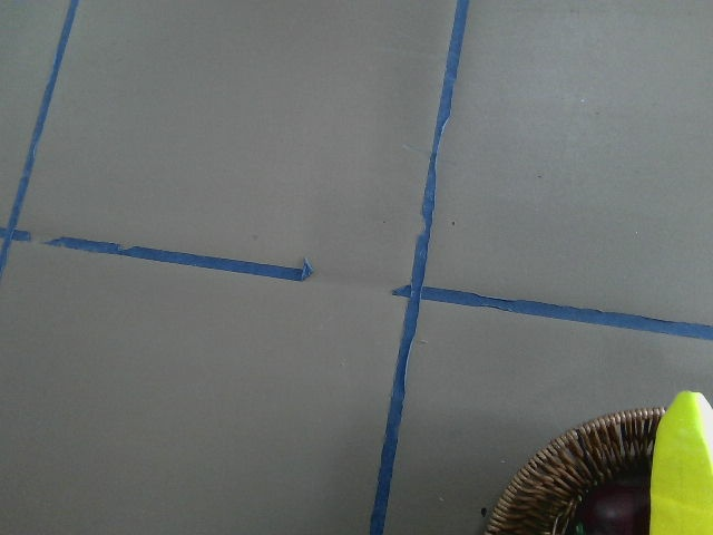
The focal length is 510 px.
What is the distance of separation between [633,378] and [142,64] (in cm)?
50.7

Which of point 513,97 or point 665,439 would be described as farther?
point 513,97

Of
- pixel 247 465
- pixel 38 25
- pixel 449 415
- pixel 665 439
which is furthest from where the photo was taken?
pixel 38 25

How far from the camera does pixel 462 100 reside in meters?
0.42

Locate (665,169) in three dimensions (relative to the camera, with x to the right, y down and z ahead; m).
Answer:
(0.226, -0.070, 0.377)

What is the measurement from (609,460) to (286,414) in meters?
0.23

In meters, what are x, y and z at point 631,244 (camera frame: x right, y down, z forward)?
(0.197, -0.015, 0.372)

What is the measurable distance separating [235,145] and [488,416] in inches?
12.20

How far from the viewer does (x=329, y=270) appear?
41.8 cm

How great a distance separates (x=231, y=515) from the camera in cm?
39.7

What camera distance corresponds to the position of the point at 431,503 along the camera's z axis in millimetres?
367

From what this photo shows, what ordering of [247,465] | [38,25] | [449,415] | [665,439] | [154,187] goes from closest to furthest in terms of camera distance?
[665,439]
[449,415]
[247,465]
[154,187]
[38,25]

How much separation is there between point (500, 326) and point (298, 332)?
0.16m

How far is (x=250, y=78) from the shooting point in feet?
1.55

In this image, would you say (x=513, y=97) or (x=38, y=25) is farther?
(x=38, y=25)

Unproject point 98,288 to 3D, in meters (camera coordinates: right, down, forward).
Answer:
(-0.233, 0.020, 0.463)

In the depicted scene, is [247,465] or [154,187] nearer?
[247,465]

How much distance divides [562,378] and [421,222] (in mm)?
154

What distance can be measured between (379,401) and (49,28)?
511 mm

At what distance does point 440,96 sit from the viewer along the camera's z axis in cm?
42.7

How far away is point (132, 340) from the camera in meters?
0.45

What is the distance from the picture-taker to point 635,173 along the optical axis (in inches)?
15.00

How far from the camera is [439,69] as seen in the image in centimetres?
43.2
